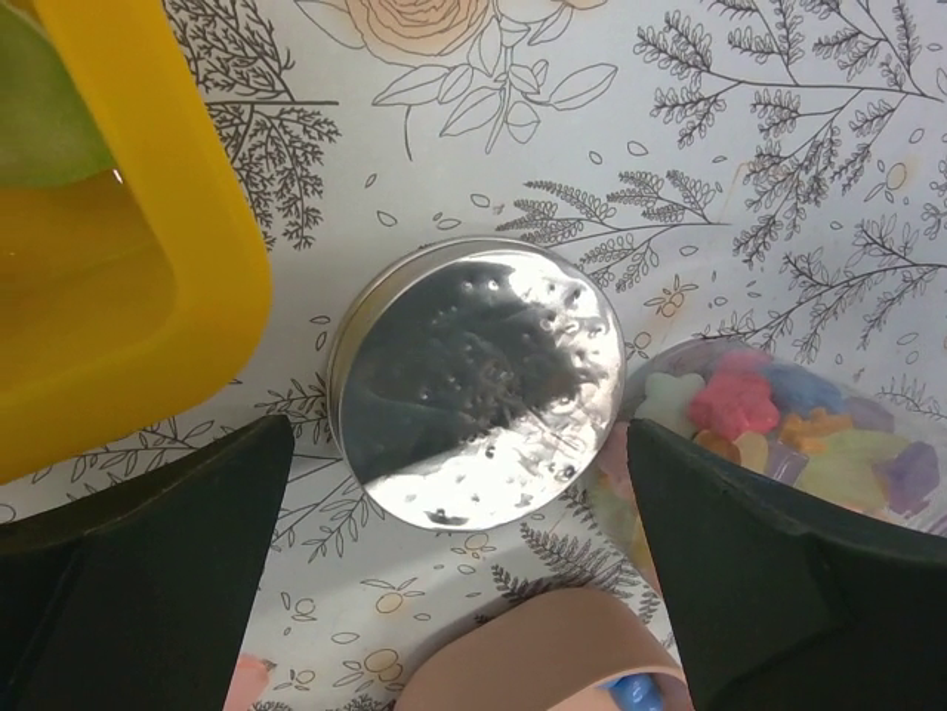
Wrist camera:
the yellow tray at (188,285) lateral position vs fingertips: left by 3.4 cm
L/R of the jar at (764,414) w.r.t. gripper: right
distance from camera to the yellow tray: 7.4 cm
hand lateral shift for the round silver lid: right by 0.6 cm
